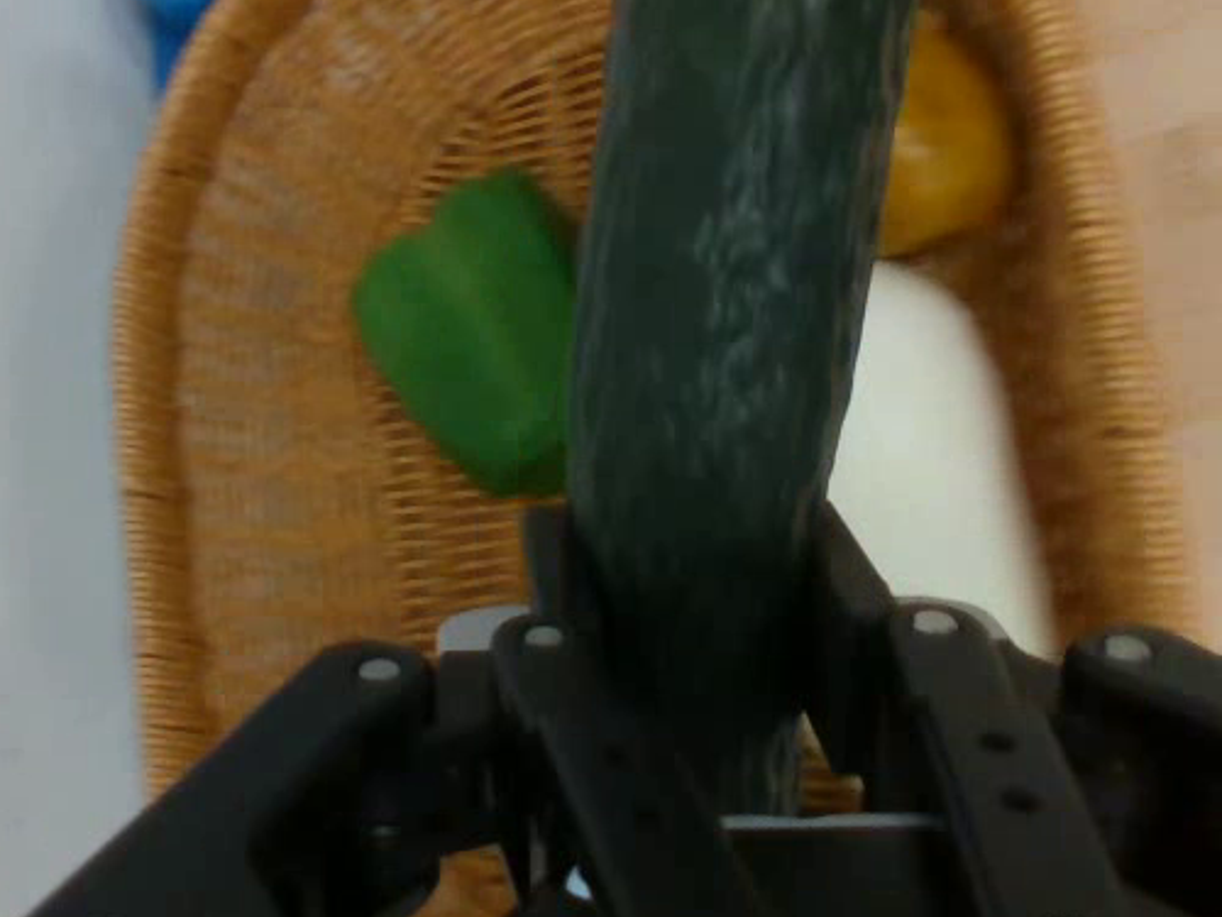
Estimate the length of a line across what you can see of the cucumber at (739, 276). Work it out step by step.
Physical size ≈ 3.1 cm
Opposite edges: (581, 247), (865, 299)
Size in pixels = √((865 − 581)² + (299 − 247)²) = 289 px
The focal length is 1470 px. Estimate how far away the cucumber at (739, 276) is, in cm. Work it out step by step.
Distance from the camera = focal length × physical size ÷ size in pixels = 1470 × 3.1 ÷ 289 = 15.8 cm
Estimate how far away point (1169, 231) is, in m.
0.373
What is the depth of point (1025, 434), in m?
0.357
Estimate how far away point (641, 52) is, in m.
0.154
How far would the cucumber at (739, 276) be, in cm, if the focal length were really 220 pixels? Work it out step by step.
Distance from the camera = focal length × physical size ÷ size in pixels = 220 × 3.1 ÷ 289 = 2.4 cm
